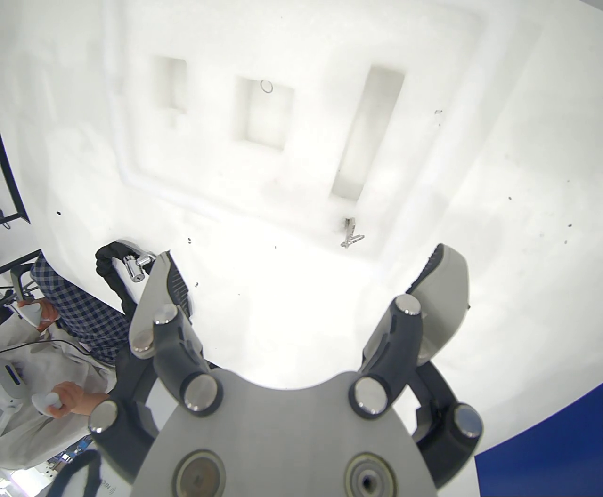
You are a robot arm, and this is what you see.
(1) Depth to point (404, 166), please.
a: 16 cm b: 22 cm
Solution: a
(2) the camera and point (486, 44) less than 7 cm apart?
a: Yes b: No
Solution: b
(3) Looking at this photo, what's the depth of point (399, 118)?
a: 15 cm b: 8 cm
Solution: a
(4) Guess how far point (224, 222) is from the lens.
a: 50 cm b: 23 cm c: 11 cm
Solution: b
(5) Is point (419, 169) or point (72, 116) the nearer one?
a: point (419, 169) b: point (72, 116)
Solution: a
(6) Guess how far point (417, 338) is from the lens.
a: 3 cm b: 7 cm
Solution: b
